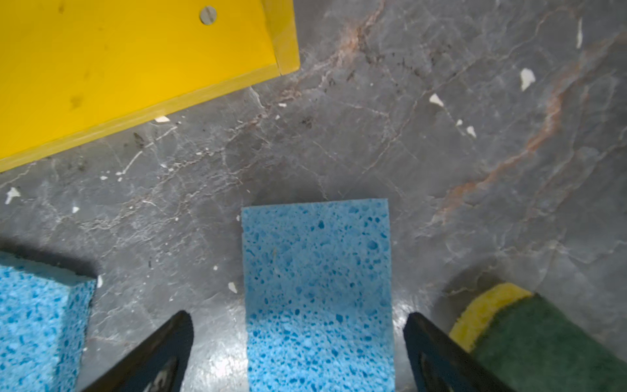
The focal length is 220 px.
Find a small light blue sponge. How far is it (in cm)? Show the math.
Position in the image: (316, 248)
Edge pixels: (245, 300), (390, 295)
Size in the image = sqrt((390 - 245)^2 + (300 - 295)^2) = 145 px
Actual size ≈ 7.3 cm
Depth = focal length * actual size / size in the image = 220 * 7.3 / 145 = 11.1 cm
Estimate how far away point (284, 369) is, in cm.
11.2
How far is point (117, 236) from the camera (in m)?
0.14
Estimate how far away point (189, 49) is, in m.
0.12
